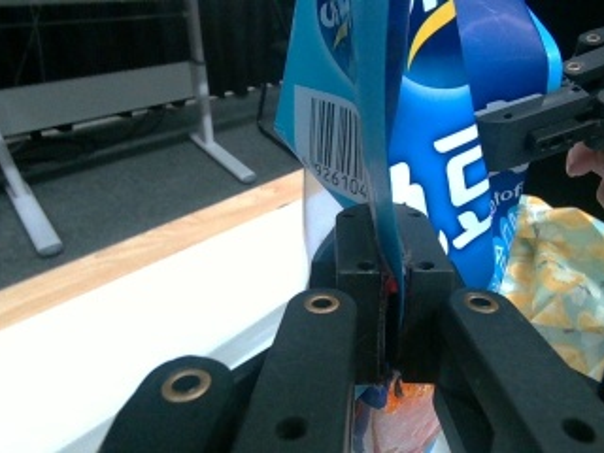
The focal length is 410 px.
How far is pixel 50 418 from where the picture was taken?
32.4cm

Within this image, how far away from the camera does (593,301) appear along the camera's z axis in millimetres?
363

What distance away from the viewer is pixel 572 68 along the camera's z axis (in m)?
0.15

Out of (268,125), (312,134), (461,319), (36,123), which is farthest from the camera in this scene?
(268,125)

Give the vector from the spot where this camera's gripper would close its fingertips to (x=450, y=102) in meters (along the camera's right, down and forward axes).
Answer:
(0.026, -0.046, 0.012)

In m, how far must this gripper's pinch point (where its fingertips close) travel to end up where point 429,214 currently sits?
0.03

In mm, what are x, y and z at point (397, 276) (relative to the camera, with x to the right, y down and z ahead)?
(19, 10, 81)

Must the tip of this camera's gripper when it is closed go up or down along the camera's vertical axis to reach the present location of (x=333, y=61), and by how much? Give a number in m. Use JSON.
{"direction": "up", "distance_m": 0.056}

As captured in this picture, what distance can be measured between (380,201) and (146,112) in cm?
235.6

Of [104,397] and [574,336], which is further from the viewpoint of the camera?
[104,397]

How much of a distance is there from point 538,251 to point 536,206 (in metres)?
0.05

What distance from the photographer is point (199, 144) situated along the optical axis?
1958mm

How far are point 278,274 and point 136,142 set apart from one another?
1.76 metres

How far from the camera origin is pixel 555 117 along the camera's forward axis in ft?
0.45

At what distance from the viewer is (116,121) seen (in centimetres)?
212.7

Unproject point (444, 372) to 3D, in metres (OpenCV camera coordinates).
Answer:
(0.028, 0.028, 0.077)

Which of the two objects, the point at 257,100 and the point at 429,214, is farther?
the point at 257,100

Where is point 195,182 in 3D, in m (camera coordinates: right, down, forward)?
(-0.432, -0.183, 1.736)

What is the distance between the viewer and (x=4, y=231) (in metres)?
1.47

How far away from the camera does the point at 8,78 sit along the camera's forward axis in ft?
5.18

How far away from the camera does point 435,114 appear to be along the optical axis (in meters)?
0.12

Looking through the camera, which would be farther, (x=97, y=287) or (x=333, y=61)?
(x=97, y=287)

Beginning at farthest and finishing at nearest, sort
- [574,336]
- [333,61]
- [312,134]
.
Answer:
[574,336], [312,134], [333,61]

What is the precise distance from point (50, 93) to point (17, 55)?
0.20 meters

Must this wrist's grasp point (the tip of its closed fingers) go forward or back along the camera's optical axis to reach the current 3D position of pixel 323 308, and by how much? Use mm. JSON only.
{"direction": "back", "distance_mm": 39}

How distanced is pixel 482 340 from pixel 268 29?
8.434ft

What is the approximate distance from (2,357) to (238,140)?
1742 millimetres
